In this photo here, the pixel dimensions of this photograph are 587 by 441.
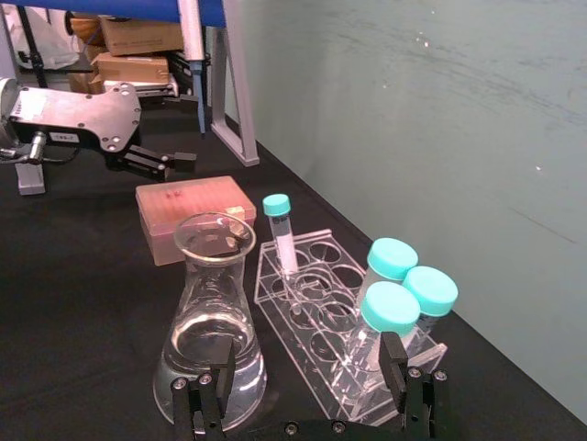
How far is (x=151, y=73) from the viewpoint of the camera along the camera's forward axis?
164.2cm

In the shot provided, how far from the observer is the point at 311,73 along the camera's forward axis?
1.09 m

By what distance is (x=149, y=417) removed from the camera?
25.8 centimetres

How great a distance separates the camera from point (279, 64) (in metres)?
1.22

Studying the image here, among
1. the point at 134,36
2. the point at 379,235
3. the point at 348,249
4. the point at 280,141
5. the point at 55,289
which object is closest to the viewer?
the point at 55,289

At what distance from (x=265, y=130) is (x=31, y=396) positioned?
1.24 metres

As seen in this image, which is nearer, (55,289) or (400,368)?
(400,368)

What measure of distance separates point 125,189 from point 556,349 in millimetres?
796

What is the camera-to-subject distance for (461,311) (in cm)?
82.7

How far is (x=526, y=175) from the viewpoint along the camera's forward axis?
2.108 feet

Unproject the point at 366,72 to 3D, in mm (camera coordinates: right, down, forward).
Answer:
(186, -376, 903)

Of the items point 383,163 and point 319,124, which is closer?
point 383,163

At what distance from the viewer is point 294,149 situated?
4.134 feet

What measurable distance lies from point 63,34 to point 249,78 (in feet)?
5.10

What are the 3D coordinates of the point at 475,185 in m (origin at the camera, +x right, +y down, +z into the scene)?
(0.371, -0.074, 0.727)

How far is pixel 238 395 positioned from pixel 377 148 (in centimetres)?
79.1

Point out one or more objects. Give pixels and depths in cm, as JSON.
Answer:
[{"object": "flask", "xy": [213, 322], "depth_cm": 22.3}]

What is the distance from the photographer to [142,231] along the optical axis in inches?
16.80
